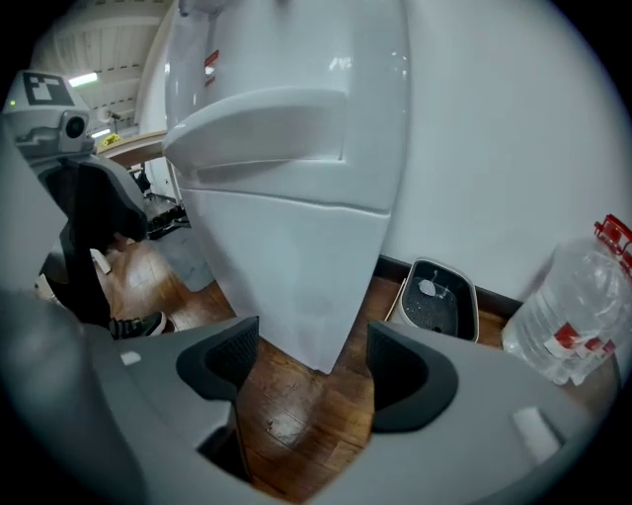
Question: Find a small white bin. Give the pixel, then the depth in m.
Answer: (435, 297), 0.31 meters

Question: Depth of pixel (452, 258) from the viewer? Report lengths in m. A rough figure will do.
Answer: 0.34 meters.

